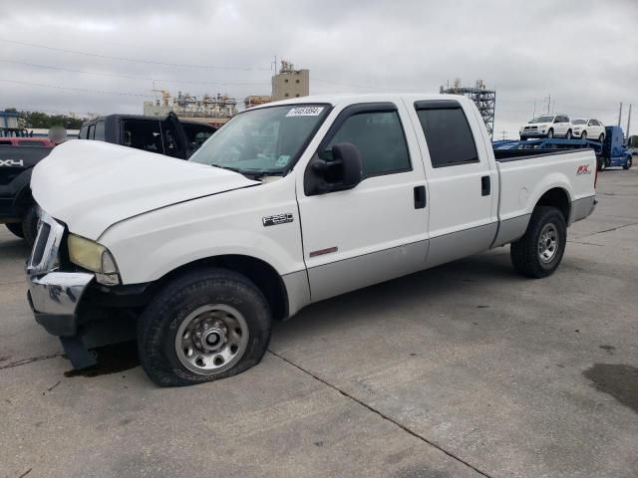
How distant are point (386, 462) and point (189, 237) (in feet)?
5.43

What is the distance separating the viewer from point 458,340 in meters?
3.97

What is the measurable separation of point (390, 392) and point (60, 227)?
2.25 m

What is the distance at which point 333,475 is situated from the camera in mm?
2426

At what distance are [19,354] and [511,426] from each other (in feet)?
11.2

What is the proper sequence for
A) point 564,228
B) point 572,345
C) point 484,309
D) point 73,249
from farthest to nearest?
point 564,228, point 484,309, point 572,345, point 73,249

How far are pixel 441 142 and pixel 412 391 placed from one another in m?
2.22

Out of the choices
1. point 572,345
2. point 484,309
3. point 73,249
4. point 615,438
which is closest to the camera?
point 615,438

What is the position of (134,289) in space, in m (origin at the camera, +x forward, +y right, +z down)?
(3.01, -1.07, 0.29)

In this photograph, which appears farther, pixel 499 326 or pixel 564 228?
pixel 564 228

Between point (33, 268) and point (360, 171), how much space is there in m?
2.20

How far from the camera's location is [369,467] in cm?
248

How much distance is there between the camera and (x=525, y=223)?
5207 mm

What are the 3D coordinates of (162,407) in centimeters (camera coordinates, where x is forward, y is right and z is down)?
(304, -91, 99)

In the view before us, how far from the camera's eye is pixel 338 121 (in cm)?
381

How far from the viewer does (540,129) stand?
30016 mm

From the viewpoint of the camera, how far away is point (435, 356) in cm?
370

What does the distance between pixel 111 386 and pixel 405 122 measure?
9.54 feet

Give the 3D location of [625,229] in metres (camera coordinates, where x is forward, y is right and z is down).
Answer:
(8.87, 5.22, -0.16)

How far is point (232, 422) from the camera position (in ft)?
9.47

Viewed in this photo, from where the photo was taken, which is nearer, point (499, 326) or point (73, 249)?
point (73, 249)

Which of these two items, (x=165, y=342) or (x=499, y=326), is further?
(x=499, y=326)

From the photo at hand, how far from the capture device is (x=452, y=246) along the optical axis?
14.9 feet
